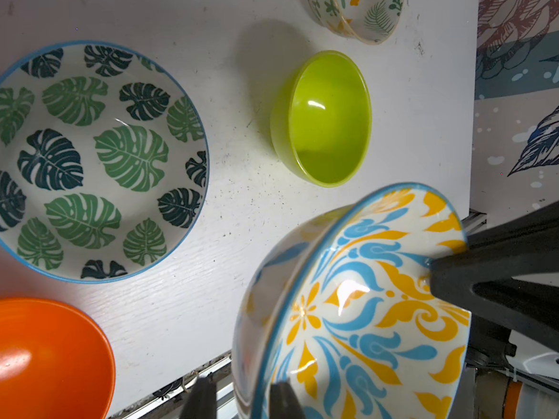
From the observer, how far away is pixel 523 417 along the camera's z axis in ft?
2.283

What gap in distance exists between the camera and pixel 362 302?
15.8cm

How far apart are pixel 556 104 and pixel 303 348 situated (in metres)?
0.679

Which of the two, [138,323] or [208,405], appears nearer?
[208,405]

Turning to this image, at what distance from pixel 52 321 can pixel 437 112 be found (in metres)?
0.564

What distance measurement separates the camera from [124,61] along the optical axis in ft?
0.556

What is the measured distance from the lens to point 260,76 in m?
0.306

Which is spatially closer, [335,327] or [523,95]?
[335,327]

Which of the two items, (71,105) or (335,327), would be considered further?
(71,105)

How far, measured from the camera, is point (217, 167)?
0.938 feet

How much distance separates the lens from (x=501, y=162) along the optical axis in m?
0.679

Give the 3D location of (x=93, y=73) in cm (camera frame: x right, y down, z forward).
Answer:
(-10.5, -7.2, 17.1)

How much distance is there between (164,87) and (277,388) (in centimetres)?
16.6

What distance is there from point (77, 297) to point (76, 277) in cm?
7.5

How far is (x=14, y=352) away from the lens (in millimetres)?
182

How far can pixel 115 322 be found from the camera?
241 mm

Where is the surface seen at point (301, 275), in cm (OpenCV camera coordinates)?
(0.5, 1.6, 8.4)

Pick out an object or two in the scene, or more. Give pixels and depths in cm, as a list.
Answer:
- tile bowl (364,329): 15.9 cm
